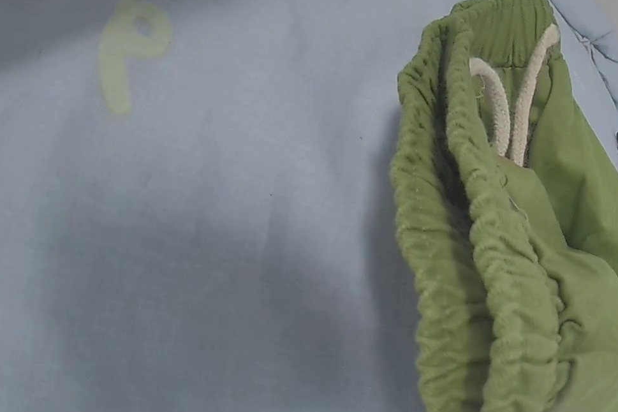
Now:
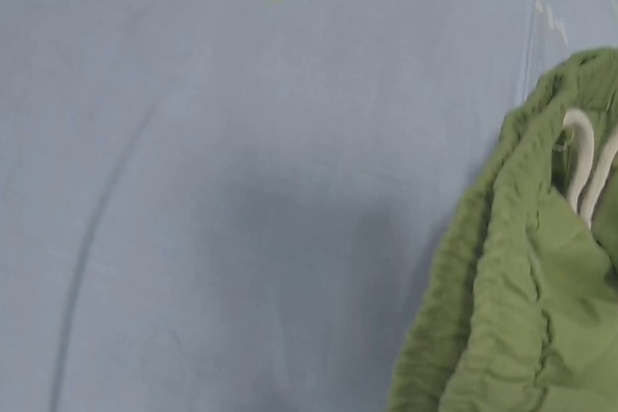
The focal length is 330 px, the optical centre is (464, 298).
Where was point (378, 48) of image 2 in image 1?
[267, 159]
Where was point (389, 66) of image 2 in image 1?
[283, 184]
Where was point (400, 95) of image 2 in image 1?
[300, 223]
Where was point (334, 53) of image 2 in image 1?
[205, 180]
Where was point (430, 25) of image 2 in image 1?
[336, 113]
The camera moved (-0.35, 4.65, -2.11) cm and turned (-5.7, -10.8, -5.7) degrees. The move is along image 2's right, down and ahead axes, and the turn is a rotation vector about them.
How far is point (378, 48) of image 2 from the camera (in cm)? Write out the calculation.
In image 1: (267, 159)
Lens distortion: too large to triangulate
Depth by eye ≈ 11.5 cm
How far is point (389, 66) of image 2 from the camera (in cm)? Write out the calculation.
In image 1: (283, 184)
Lens distortion: too large to triangulate
Depth by eye ≈ 11.8 cm
